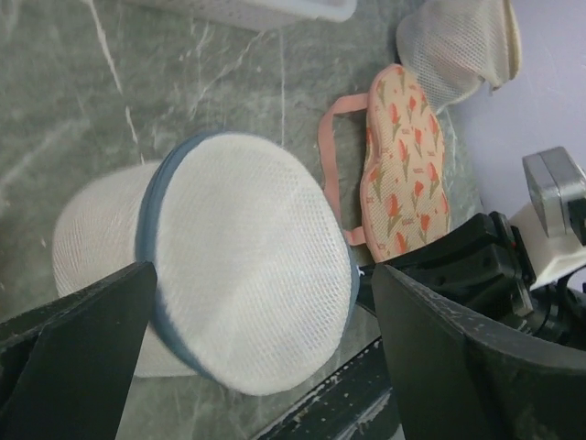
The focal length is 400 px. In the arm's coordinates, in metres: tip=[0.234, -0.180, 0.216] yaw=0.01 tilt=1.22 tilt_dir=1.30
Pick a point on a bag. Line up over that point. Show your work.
Bag: at (240, 211)
Spot straight below the gripper: (197, 279)
Offset right in the picture ≈ 0.024 m
Offset up in the picture ≈ 0.039 m
Picture right, in the arm's axes = (cos(yaw), sin(yaw)) = (cos(0.01), sin(0.01)) = (1.000, 0.010)
Picture up, in the arm's axes = (-sin(yaw), cos(yaw)) = (-0.010, 1.000)
Move = offset right × picture right + offset up × picture up = 0.024 × (1.000, 0.010) + 0.039 × (-0.010, 1.000) = (0.024, 0.039) m
New position = tip + move = (0.234, -0.180) + (0.024, 0.039) = (0.258, -0.141) m
Length of the move = √(0.024² + 0.039²) = 0.046 m
Lined up to begin with (within 0.02 m)? 0.046 ≥ 0.02, so no
